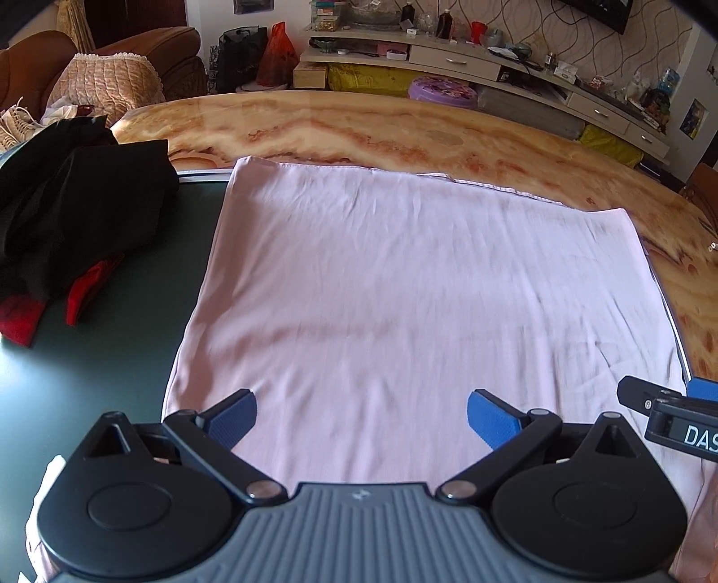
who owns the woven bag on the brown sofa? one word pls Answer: Unknown
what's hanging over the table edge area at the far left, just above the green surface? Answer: black and red cloth
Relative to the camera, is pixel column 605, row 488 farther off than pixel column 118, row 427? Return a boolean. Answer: False
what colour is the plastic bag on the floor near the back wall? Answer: The plastic bag is red.
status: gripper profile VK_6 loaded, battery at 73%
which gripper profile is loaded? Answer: The loaded gripper profile is VK_6.
